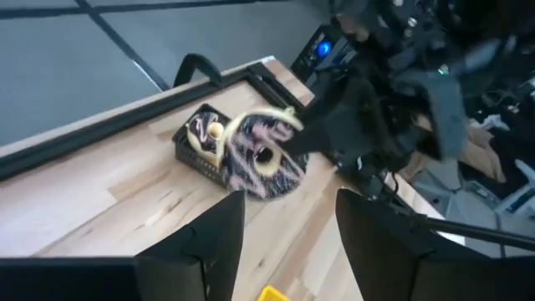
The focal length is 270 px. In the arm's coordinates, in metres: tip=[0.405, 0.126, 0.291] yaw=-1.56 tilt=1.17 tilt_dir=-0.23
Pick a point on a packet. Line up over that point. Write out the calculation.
Packet: pixel (255, 155)
Going straight down, the gripper lands: below the image
Gap right in the image ~ 0.016 m
Gap up in the image ~ 0.093 m
Image right, in the arm's axes = (cos(yaw), sin(yaw)) = (cos(-1.56), sin(-1.56)) = (0.011, -1.000)
Image up, in the arm's axes = (-sin(yaw), cos(yaw)) = (1.000, 0.011)
Move = gap right * image right + gap up * image up = 0.016 * (0.011, -1.000) + 0.093 * (1.000, 0.011) = (0.093, -0.015) m
Target = tip + move = (0.405, 0.126) + (0.093, -0.015) = (0.498, 0.111) m
Distance to move = sqrt(0.093**2 + (-0.015)**2) = 0.094 m
Lined up to begin with (within 0.02 m)? 0.094 >= 0.02, so no
